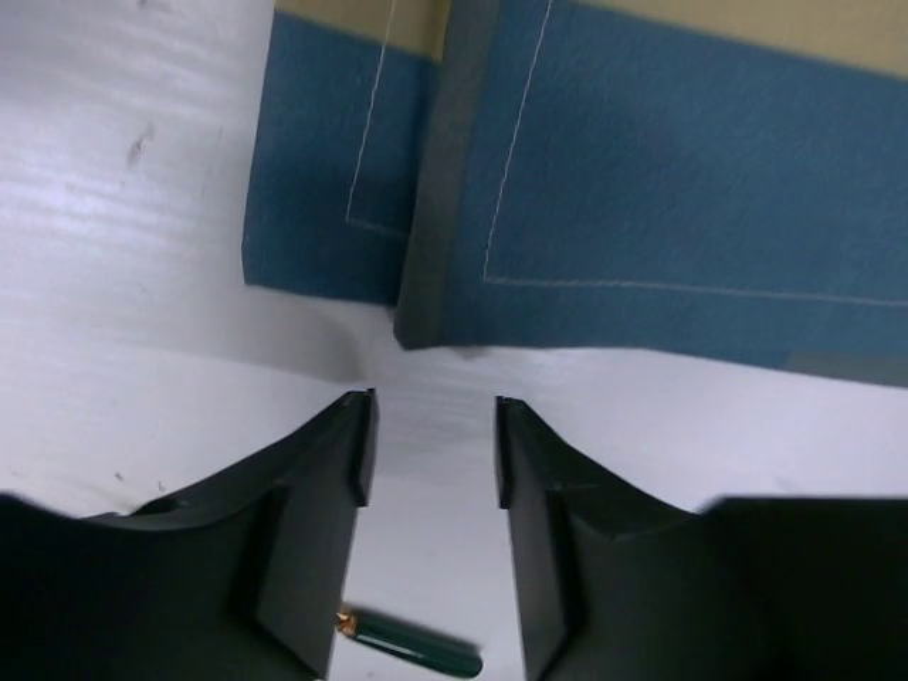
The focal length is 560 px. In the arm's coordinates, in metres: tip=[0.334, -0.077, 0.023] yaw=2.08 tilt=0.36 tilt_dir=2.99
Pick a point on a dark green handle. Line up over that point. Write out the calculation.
Dark green handle: at (433, 651)
Spot straight below the gripper: (423, 381)
Offset right in the image ~ 0.000 m
Offset up in the image ~ -0.157 m
Image right, in the arm's axes = (cos(yaw), sin(yaw)) = (cos(2.08), sin(2.08)) = (-0.487, 0.873)
Image up, in the arm's axes = (-sin(yaw), cos(yaw)) = (-0.873, -0.487)
Move = offset right * image right + offset up * image up = 0.000 * (-0.487, 0.873) + (-0.157) * (-0.873, -0.487) = (0.137, 0.076) m
Goal = tip + move = (0.334, -0.077) + (0.137, 0.076) = (0.471, -0.001) m
Distance to move = sqrt(0.137**2 + 0.076**2) = 0.157 m
Lined up already (within 0.02 m)? 0.157 >= 0.02, so no
